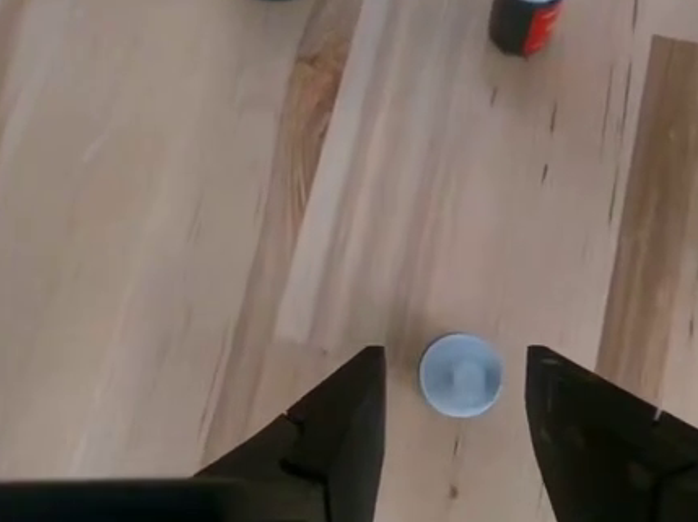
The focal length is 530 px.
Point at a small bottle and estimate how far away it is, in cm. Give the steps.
Pixel: (526, 33)
Opposite edges: (490, 19), (555, 19)
Size in pixels = 555 - 490 = 65 px
True size ≈ 1.8 cm
Distance = focal length · true size / size in pixels = 530 · 1.8 / 65 = 14.7 cm
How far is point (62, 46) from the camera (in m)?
0.160
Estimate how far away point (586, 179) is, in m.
0.152
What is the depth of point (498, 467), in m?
0.140
